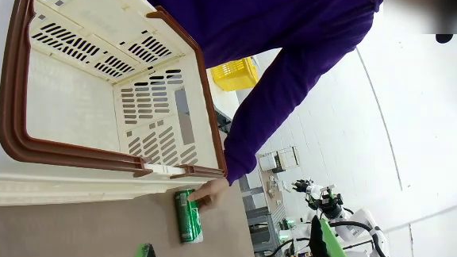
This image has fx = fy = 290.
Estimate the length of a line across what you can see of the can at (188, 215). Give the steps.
Real size ≈ 5.5 cm
Edge pixels: (177, 217), (198, 214)
Size in pixels = sqrt((198 - 177)^2 + (217 - 214)^2) = 21 px
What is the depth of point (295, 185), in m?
3.045
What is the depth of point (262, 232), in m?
3.083
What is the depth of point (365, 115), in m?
3.859
